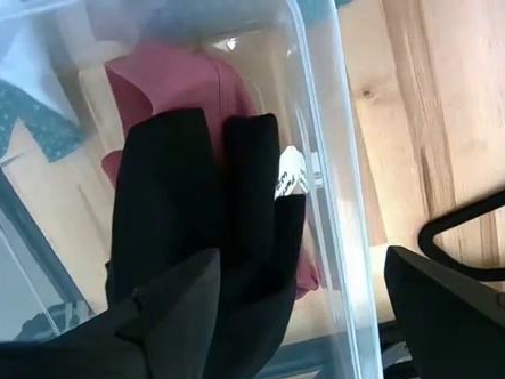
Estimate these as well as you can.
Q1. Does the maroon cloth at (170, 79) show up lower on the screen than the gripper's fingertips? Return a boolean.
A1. False.

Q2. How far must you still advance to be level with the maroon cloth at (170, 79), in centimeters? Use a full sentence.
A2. Looking down the gripper's axis, the fingertips are behind the maroon cloth at (170, 79) by 11 cm.

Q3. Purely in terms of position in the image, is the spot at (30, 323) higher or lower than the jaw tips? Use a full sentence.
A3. In the image, the spot at (30, 323) appears lower than the jaw tips.

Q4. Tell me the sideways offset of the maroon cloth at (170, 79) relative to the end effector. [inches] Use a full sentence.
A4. Lining my fingers up with the maroon cloth at (170, 79) takes a sideways move of 3 in to the left.

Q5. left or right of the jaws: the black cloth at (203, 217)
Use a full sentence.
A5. To center on the black cloth at (203, 217), the arm must translate left.

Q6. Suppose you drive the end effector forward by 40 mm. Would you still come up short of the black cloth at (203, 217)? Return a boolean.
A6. true

